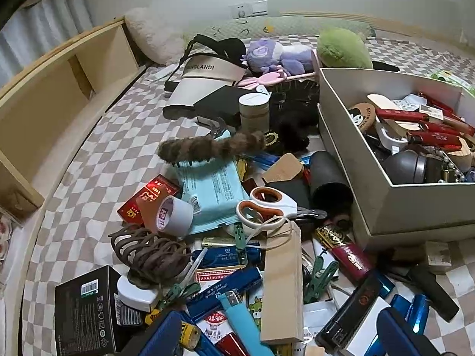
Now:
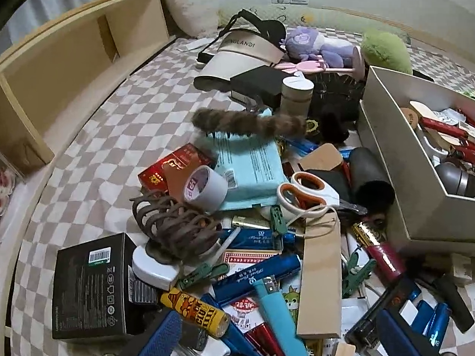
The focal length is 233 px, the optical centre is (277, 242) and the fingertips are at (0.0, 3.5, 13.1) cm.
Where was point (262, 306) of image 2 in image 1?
[228, 318]
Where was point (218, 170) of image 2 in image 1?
[184, 197]
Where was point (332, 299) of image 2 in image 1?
[292, 305]
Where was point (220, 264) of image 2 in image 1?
[192, 283]
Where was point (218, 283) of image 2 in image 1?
[191, 301]
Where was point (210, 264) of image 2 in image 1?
[181, 285]
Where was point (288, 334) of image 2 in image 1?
[254, 341]
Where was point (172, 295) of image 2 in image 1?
[153, 315]
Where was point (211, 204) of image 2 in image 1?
[179, 230]
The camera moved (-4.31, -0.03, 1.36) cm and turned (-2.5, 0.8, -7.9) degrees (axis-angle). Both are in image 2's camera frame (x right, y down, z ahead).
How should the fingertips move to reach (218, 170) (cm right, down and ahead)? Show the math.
In image 1: (184, 197)
Lens distortion: too large to triangulate
Depth by eye ≈ 26.1 cm
Right of the camera ≈ -7.0 cm
Down from the camera ≈ -8.6 cm
Offset = (right, down, depth) − fingertips = (-7.0, -8.6, 26.1) − (0.0, 3.5, 13.1) = (-7.0, -12.1, 13.0) cm
Between the fingers? no
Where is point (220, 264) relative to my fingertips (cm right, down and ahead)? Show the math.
In image 1: (192, 283)
Lens distortion: too large to triangulate
Depth by eye ≈ 21.9 cm
Right of the camera = (x − centre x) × depth ÷ focal length = (220 − 277) × 21.9 ÷ 233 = -5.4 cm
Down from the camera = (y − centre y) × depth ÷ focal length = (264 − 242) × 21.9 ÷ 233 = 2.1 cm
Offset = (right, down, depth) − fingertips = (-5.4, 2.1, 21.9) − (0.0, 3.5, 13.1) = (-5.4, -1.4, 8.8) cm
Between the fingers? no
